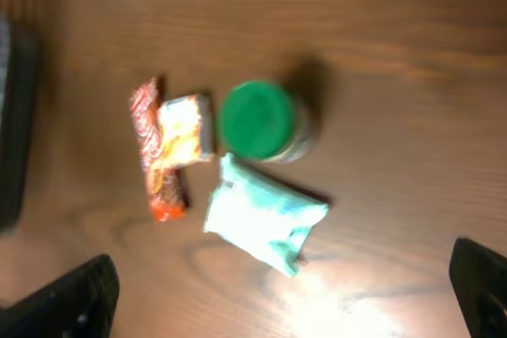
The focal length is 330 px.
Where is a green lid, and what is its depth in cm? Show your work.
Position in the image: (258, 116)
Edges: (251, 157), (264, 81)
Size in pixels = √((264 − 251)² + (157 − 81)²) = 77 px
Real size ≈ 6.2 cm
Distance from the camera = focal length × real size / size in pixels = 330 × 6.2 / 77 = 26.6 cm
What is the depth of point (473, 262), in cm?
8.3
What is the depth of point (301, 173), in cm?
34.1
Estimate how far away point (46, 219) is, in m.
0.491
